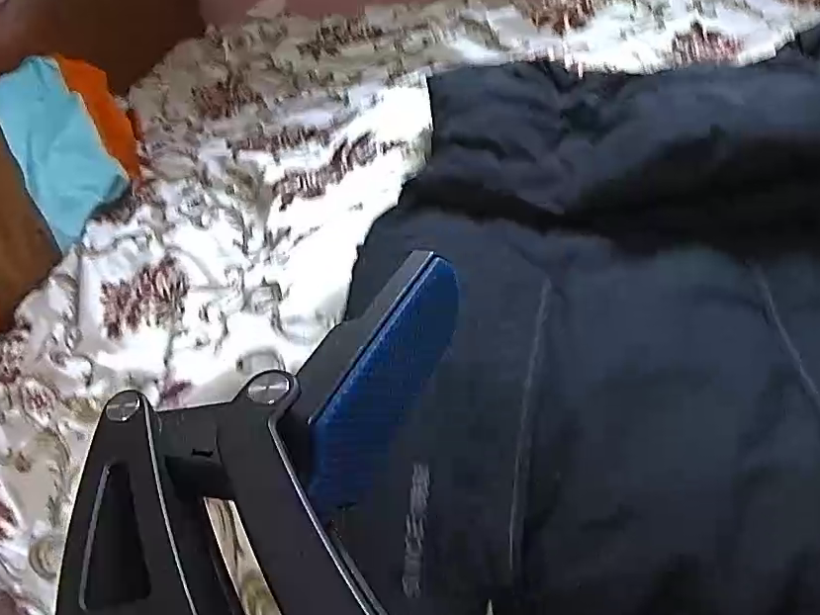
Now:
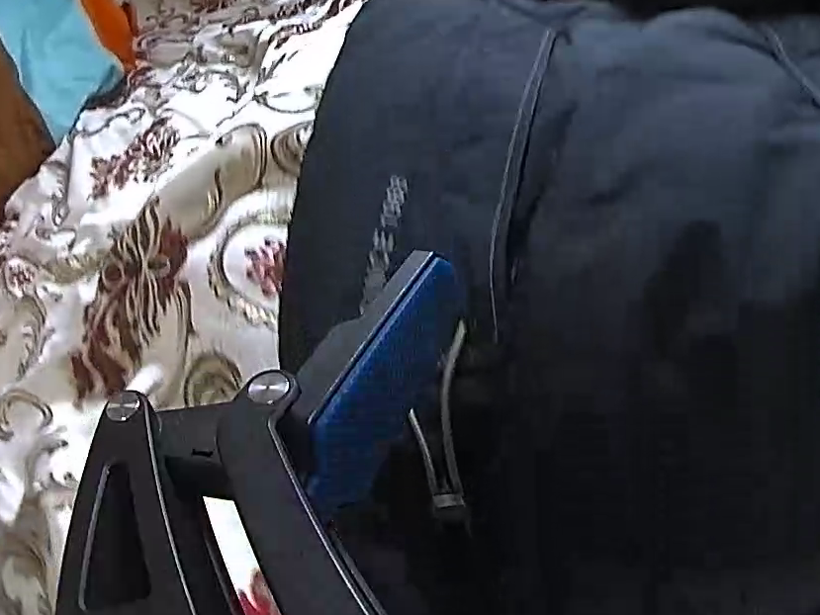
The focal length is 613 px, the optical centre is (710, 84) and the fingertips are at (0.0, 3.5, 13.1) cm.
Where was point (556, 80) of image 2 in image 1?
[555, 362]
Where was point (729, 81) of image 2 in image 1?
[717, 356]
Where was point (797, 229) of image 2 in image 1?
[771, 544]
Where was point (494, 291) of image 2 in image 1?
[514, 589]
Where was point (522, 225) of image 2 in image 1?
[533, 530]
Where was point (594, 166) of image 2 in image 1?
[592, 471]
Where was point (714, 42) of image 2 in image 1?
[706, 300]
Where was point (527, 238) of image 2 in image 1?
[539, 545]
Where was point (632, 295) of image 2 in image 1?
[629, 607]
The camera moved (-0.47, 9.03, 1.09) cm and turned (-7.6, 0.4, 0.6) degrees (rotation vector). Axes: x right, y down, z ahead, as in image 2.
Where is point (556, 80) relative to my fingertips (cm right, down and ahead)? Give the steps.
Match in image 1: (555, 362)
Lens distortion: too large to triangulate
Depth by eye ≈ 21.1 cm
Right of the camera = (x - centre x) * depth / focal length = (556 - 710) * 21.1 / 613 = -5.3 cm
Down from the camera = (y - centre y) * depth / focal length = (80 - 84) * 21.1 / 613 = -0.1 cm
Offset = (right, down, depth) - fingertips = (-5.3, -0.1, 21.1) - (0.0, 3.5, 13.1) = (-5.3, -3.6, 8.0) cm
Between the fingers? no
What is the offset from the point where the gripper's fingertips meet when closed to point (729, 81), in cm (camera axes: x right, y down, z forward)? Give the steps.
Match in image 1: (717, 356)
Lens distortion: too large to triangulate
Depth by eye ≈ 22.1 cm
Right of the camera = (x - centre x) * depth / focal length = (729 - 710) * 22.1 / 613 = 0.7 cm
Down from the camera = (y - centre y) * depth / focal length = (81 - 84) * 22.1 / 613 = -0.1 cm
Offset = (right, down, depth) - fingertips = (0.7, -0.1, 22.1) - (0.0, 3.5, 13.1) = (0.7, -3.6, 9.0) cm
Between the fingers? no
